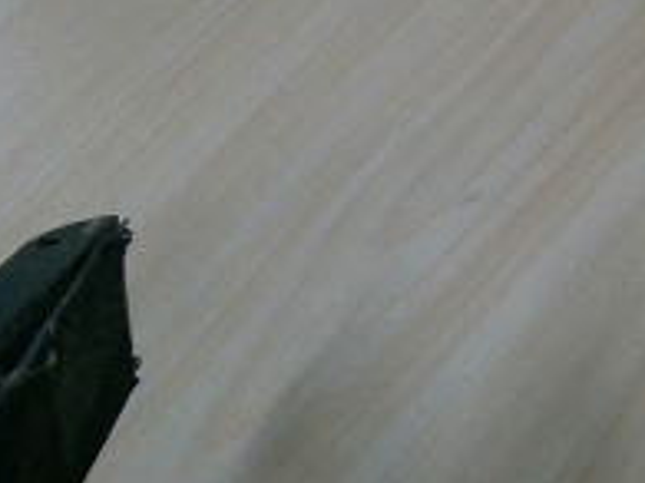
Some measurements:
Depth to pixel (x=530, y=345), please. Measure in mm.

It's roughly 121 mm from the lens.

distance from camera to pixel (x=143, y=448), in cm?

About 12.9 cm from the camera.

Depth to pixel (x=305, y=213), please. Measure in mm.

Close to 140 mm.

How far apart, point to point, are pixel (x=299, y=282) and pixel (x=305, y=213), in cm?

roughly 1.4 cm

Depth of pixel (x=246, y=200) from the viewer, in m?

Looks like 0.145 m.

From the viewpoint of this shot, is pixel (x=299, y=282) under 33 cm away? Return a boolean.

True

